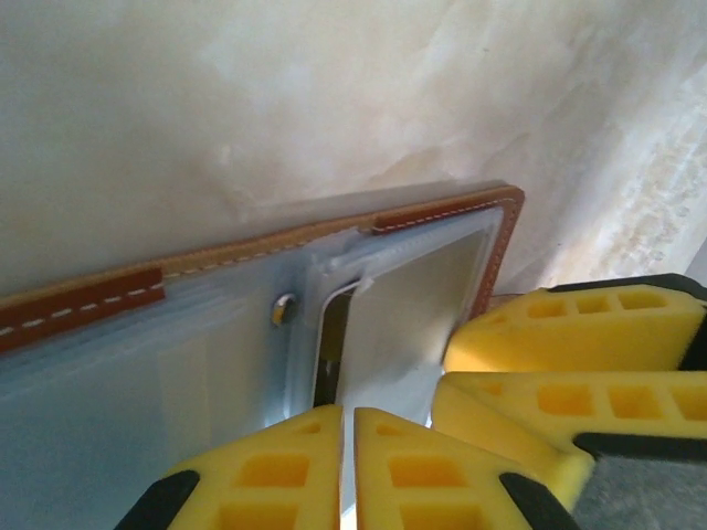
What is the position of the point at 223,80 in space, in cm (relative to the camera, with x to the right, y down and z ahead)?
(-1.6, -2.5, 5.8)

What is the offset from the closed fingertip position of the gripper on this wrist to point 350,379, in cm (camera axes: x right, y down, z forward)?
(0.0, -1.0, 0.0)

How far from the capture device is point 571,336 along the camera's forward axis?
4.53 inches

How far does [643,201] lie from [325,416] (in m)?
0.21

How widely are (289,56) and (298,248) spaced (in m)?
0.03

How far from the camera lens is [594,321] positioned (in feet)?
0.37

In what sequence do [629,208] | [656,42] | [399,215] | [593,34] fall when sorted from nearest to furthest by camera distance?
[399,215] < [593,34] < [656,42] < [629,208]

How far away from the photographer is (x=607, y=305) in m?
0.12

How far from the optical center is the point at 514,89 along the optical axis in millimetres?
101

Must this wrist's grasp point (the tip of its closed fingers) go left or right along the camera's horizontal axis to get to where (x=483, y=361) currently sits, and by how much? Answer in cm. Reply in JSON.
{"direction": "right", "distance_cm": 3.9}

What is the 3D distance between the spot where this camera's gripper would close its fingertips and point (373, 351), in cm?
1.7

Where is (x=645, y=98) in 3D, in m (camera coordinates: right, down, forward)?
(0.109, -0.062, 0.156)

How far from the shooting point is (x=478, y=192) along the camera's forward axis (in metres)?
0.11

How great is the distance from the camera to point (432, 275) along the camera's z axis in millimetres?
103

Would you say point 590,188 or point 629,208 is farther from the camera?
point 629,208

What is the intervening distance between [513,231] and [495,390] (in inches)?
2.33

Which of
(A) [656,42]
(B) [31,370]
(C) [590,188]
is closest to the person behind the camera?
(B) [31,370]

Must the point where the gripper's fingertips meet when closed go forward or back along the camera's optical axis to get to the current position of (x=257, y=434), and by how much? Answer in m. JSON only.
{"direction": "back", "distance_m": 0.017}

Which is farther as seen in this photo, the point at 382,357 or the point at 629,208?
the point at 629,208

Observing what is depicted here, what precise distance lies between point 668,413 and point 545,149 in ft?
0.25

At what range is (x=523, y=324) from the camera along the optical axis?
0.12 m

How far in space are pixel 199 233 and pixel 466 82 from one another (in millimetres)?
62

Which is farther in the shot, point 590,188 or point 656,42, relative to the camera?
point 590,188

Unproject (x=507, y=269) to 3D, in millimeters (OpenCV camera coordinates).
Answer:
(55, 0, 149)

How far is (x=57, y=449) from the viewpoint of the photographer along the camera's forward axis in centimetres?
6.3

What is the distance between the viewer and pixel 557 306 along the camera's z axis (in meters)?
0.13

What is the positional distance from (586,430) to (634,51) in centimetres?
11.9
